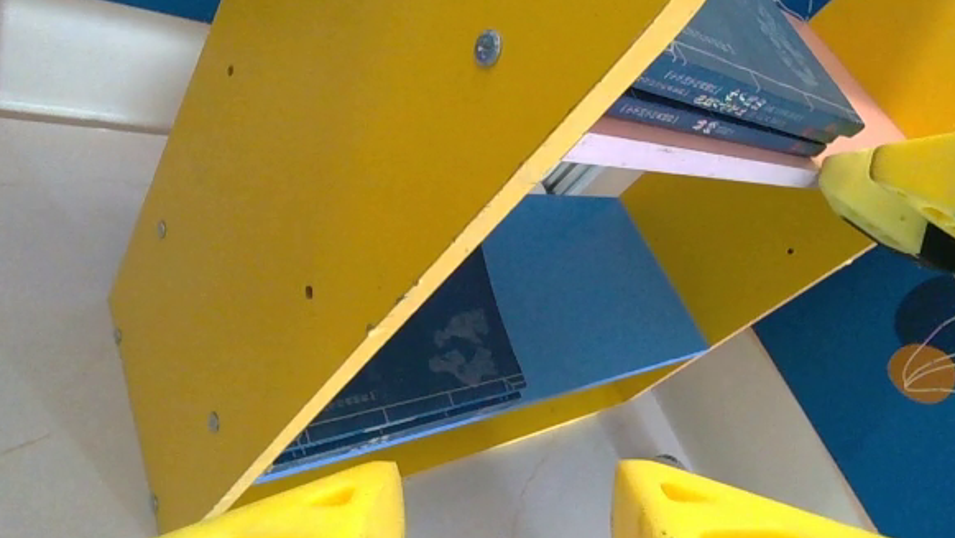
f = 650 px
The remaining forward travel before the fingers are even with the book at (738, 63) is 15 centimeters.
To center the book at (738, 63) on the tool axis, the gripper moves 8 centimeters to the right and 4 centimeters up.
